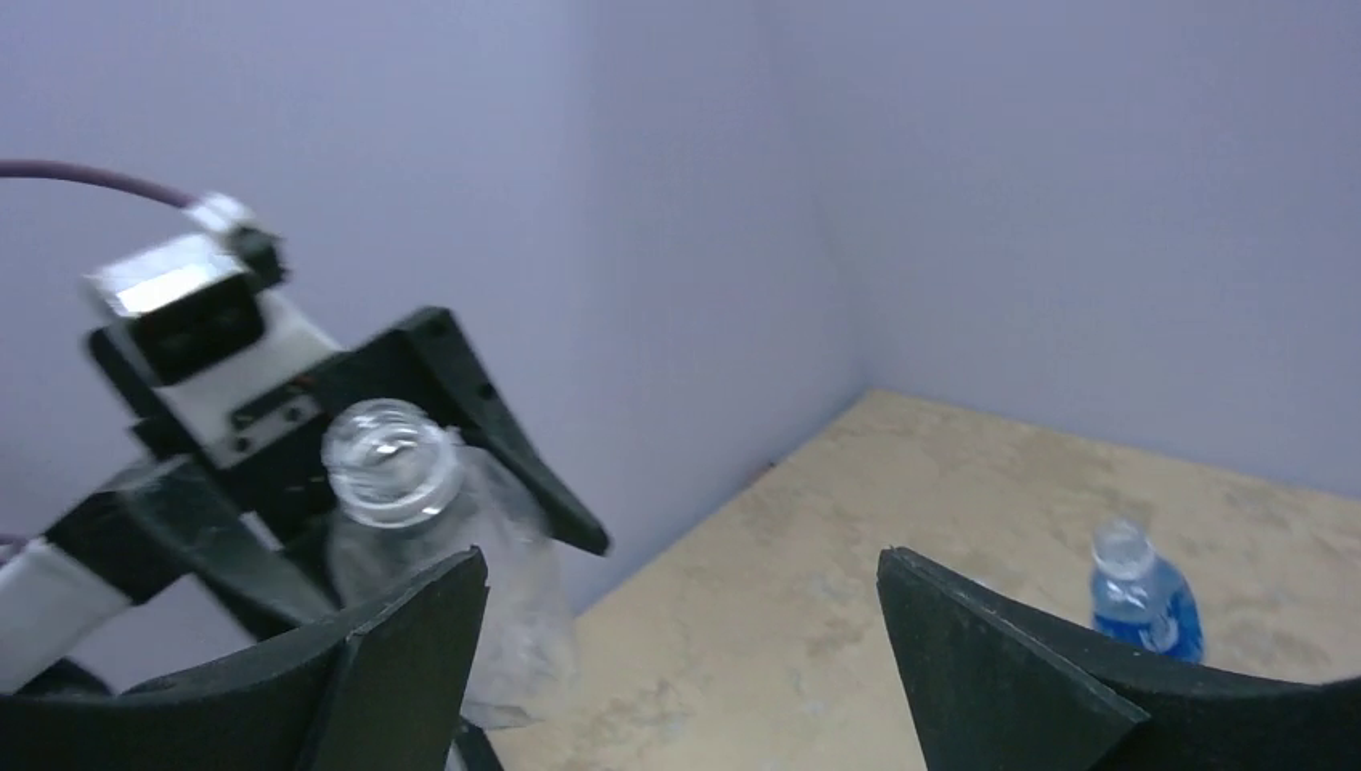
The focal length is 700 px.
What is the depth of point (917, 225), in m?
0.85
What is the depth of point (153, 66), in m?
0.58
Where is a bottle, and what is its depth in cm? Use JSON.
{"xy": [1146, 614], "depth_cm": 40.2}
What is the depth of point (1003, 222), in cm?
75.1
